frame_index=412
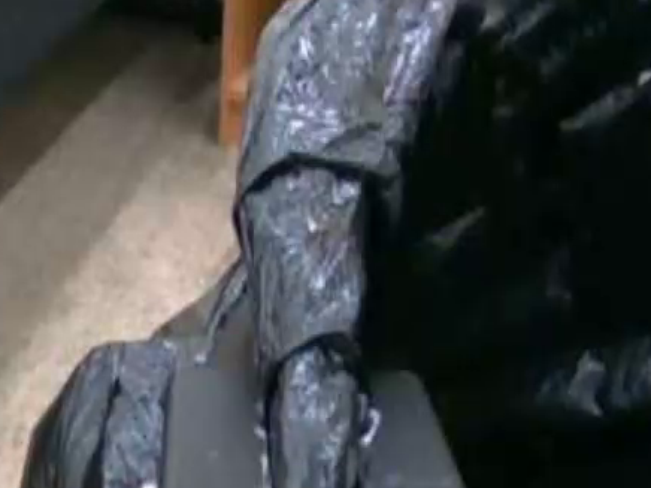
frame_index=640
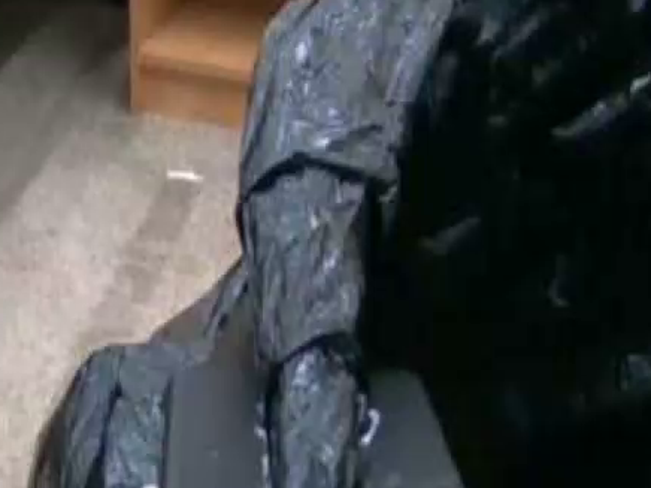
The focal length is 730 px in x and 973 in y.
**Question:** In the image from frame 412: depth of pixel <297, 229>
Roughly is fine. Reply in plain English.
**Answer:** Estimated at 11 cm.

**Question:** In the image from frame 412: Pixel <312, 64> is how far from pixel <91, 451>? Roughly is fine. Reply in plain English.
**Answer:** roughly 7 cm

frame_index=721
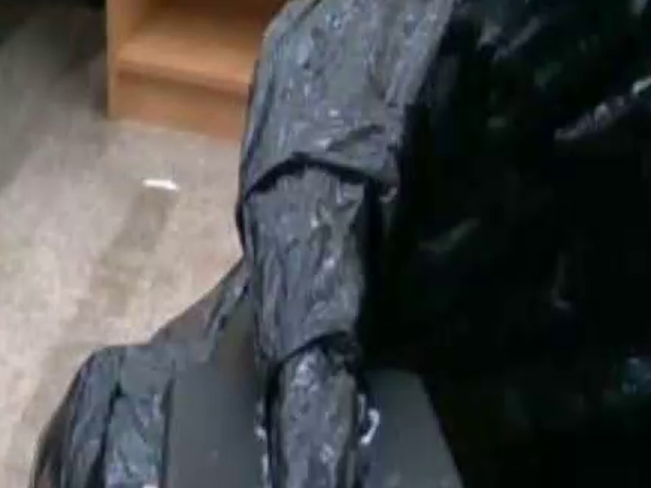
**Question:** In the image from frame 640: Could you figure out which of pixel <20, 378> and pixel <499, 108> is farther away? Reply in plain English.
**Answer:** Pixel <20, 378> lies farther out.

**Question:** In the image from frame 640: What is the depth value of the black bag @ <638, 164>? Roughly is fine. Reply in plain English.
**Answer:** I'd say 18 cm.

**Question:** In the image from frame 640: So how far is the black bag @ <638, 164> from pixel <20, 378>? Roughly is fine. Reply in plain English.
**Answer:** About 58 cm, straight-line.

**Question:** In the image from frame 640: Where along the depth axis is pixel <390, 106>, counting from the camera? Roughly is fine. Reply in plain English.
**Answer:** 12 cm from the camera.

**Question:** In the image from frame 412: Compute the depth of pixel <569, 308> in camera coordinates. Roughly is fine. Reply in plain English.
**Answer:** 19 cm or so.

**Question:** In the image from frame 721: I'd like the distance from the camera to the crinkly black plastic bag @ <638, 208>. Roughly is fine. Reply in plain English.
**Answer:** The camera is 19 cm from the crinkly black plastic bag @ <638, 208>.

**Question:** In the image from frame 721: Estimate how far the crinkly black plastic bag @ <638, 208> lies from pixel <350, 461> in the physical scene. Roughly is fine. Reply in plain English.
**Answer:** About 12 cm, straight-line.

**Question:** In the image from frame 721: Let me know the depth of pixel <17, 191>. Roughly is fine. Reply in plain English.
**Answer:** Looks like 83 cm.

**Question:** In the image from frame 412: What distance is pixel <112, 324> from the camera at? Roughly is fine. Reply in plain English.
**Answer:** 76 cm or so.

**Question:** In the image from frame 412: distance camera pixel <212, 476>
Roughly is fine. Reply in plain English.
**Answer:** It's about 10 cm away.

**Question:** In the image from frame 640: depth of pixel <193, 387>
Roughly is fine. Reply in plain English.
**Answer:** Estimated at 11 cm.

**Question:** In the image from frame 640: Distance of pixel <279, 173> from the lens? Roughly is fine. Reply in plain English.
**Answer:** Maybe 12 cm.

